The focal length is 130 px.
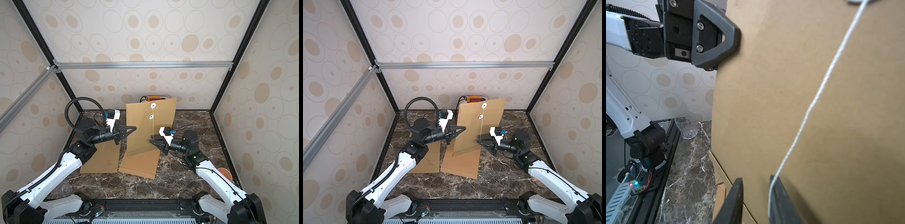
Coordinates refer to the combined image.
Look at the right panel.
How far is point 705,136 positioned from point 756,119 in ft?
1.796

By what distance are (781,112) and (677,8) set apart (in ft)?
0.494

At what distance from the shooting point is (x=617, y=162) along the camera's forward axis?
0.457 metres

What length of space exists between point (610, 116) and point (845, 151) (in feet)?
1.615

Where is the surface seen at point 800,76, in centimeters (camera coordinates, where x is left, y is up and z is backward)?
(-2.7, 2.0, -7.5)

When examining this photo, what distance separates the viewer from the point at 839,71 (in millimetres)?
60

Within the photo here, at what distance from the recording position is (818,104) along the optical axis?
7.0cm

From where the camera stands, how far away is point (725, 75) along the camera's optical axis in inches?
5.40

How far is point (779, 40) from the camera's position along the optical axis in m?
0.082

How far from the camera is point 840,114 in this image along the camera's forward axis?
62 mm

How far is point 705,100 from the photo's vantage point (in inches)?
28.07

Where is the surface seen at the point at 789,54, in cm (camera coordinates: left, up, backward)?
(-2.1, 3.4, -7.8)

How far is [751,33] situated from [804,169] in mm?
101

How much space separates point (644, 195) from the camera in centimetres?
37.3

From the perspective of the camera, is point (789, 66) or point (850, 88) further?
point (789, 66)

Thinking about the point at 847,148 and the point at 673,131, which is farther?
the point at 673,131

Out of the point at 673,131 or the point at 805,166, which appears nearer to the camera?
the point at 805,166
